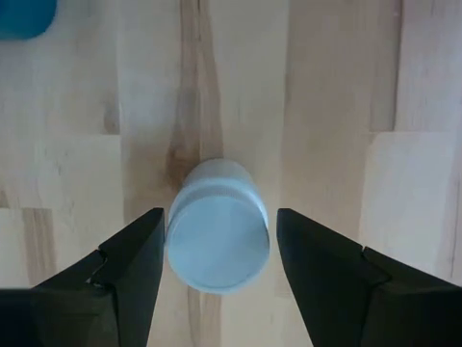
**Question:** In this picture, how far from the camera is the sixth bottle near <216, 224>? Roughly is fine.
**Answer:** Around 10 centimeters.

